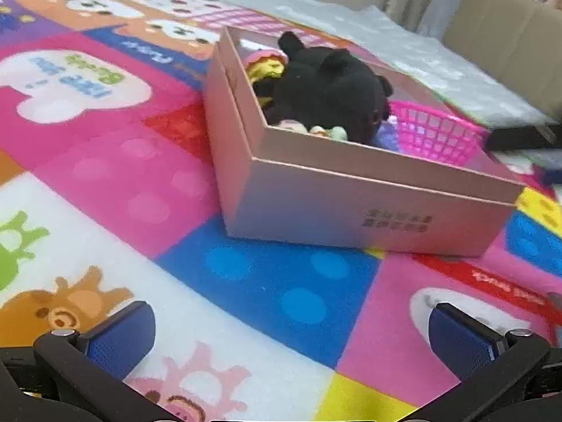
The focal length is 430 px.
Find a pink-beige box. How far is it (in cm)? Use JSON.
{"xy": [287, 187], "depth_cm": 21.7}
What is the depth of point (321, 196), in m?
0.226
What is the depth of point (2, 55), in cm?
31.1
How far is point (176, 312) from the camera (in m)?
0.175
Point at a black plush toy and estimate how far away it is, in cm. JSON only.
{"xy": [325, 88], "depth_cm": 26.3}
